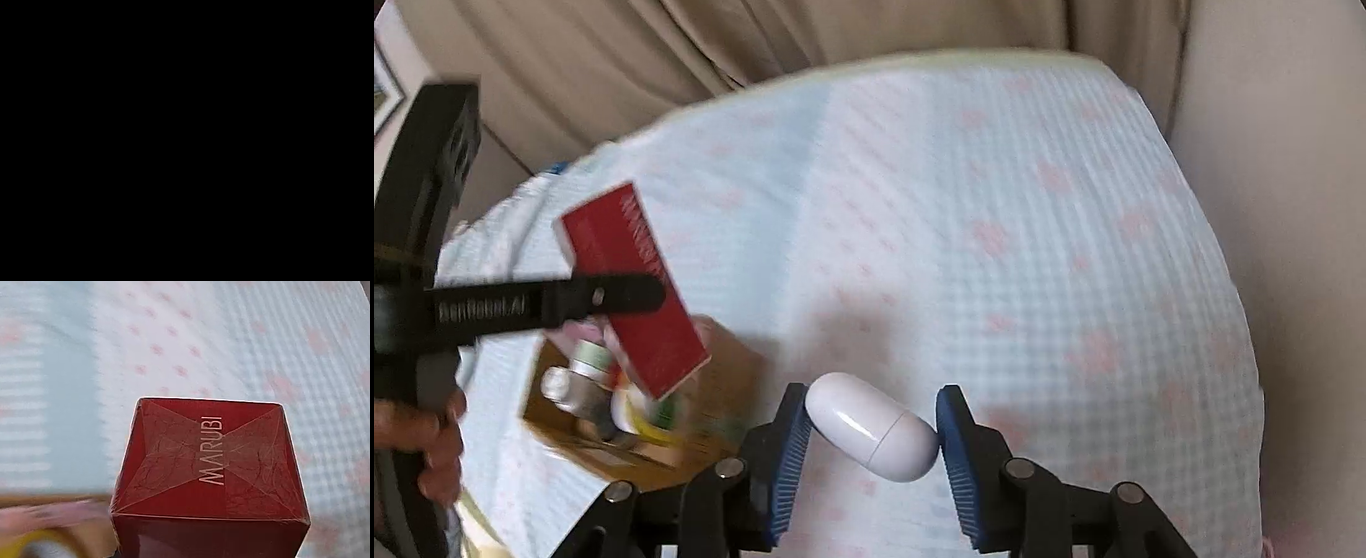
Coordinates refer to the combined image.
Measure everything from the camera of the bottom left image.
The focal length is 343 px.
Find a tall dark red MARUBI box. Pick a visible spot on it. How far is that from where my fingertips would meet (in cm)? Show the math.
Where the fingertips would meet: pixel (201, 542), depth ~ 13.1 cm
Tall dark red MARUBI box: pixel (208, 517), depth ~ 6.9 cm
Forward = object depth - fingertip depth = 6.9 - 13.1 = -6.2 cm
Right of the fingertips ~ 0.2 cm
Down from the fingertips ~ -2.1 cm
Distance = sqrt(forward**2 + right**2 + down**2) = sqrt((-6.2)**2 + 0.2**2 + (-2.1)**2) = 6.5 cm
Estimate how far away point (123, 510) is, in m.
0.071
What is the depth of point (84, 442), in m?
0.387
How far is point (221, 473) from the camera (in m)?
0.078
